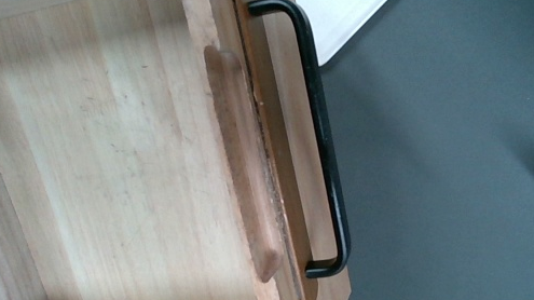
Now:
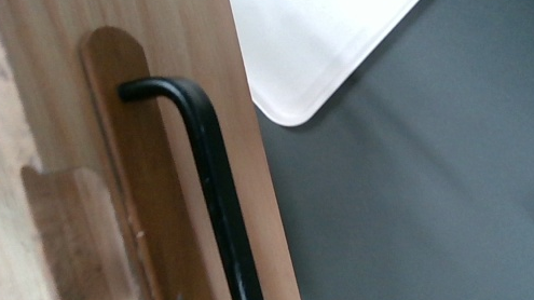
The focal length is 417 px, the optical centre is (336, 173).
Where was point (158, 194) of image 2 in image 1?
[266, 81]
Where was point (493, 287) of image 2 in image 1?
[473, 204]
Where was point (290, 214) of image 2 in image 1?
hidden
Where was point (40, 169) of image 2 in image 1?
[218, 48]
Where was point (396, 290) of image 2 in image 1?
[393, 209]
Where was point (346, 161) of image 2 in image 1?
[356, 99]
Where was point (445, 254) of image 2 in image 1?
[435, 177]
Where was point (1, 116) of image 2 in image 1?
[195, 13]
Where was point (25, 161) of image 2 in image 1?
[208, 42]
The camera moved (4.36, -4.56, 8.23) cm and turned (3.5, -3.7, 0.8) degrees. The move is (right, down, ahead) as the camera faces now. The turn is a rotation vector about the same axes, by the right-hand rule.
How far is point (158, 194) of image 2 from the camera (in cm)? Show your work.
Match in image 1: (266, 81)
Lens distortion: small
Without the rotation = (266, 81) rotated by (-3.5, 3.7, -0.8) degrees = (293, 109)
Disparity in x = 293 - 158 = 135 px
Pixels from centre = 293 - 336 = -43 px
Depth = (focal length * move right - pixels from centre * move ahead) / disparity = (417 * 4.36 - (-43) * 8.23) / 135 = (1818.12 - (-353.89)) / 135 = 2172.01 / 135 = 16.1 cm
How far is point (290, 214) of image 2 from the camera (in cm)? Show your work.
Match in image 1: hidden, so can't triangulate
Depth by eye ~ 44.3 cm
